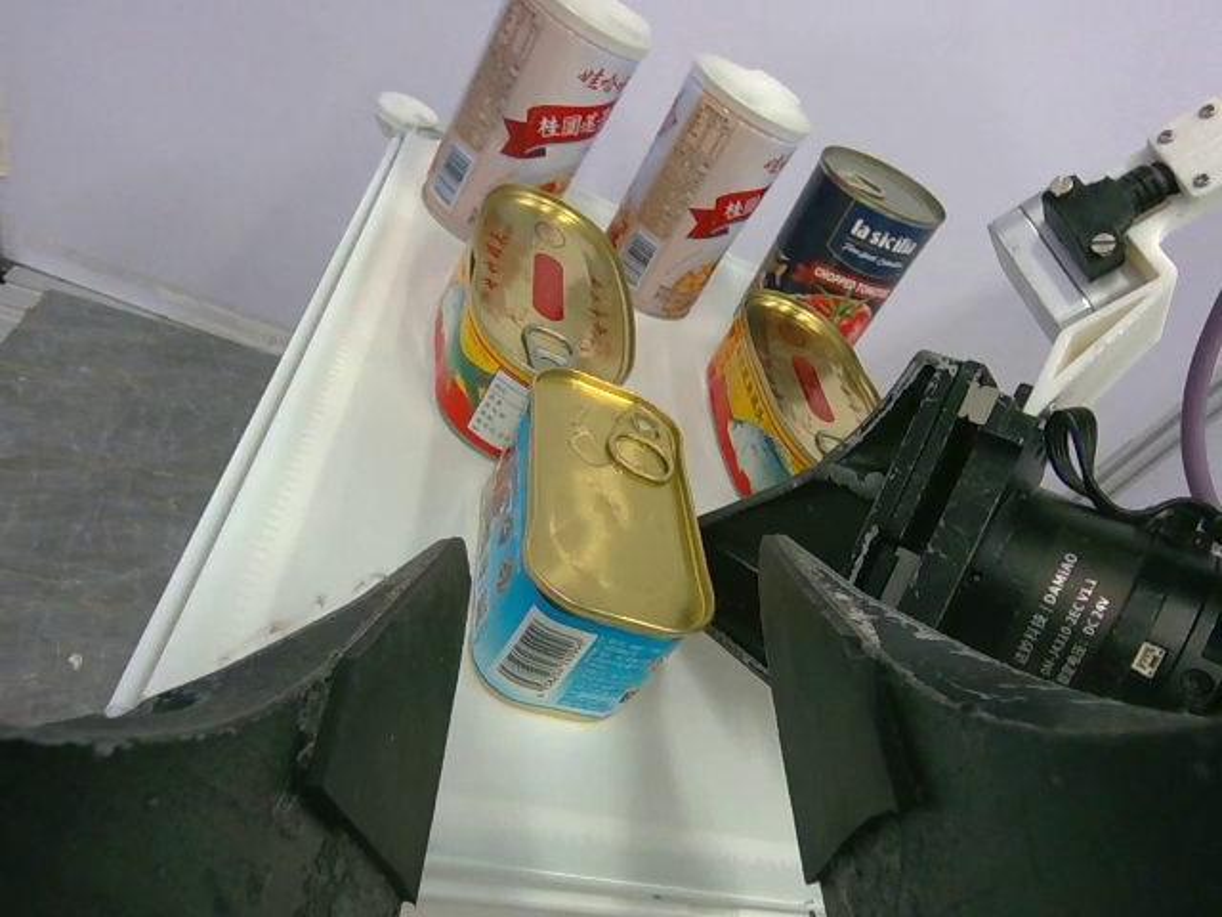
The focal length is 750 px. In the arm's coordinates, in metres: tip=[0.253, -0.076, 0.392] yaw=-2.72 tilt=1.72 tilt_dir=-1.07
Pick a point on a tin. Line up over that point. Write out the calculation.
Tin: at (592, 574)
Spot straight below the gripper: (482, 734)
Error right in the picture: about 0.008 m
Error up in the picture: about 0.020 m
Picture right, in the arm's axes = (cos(yaw), sin(yaw)) = (cos(-2.72), sin(-2.72)) = (-0.912, -0.409)
Picture up, in the arm's axes = (-sin(yaw), cos(yaw)) = (0.409, -0.912)
Move = error right * picture right + error up * picture up = 0.008 * (-0.912, -0.409) + 0.020 * (0.409, -0.912) = (0.001, -0.022) m
Goal = tip + move = (0.253, -0.076) + (0.001, -0.022) = (0.254, -0.098) m
Length of the move = sqrt(0.001^2 + (-0.022)^2) = 0.022 m
Lined up before the move (within 0.02 m)? 0.022 >= 0.02, so no
